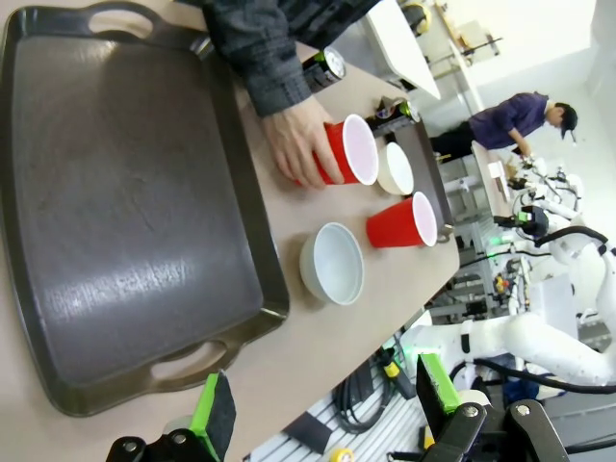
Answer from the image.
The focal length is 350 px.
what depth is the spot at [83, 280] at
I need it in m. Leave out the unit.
0.252
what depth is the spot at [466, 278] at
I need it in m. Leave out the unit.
2.627
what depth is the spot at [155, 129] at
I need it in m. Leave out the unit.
0.337
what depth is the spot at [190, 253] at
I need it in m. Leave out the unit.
0.344
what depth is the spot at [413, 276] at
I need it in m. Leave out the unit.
0.756
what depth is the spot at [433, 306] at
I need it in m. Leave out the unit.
2.680
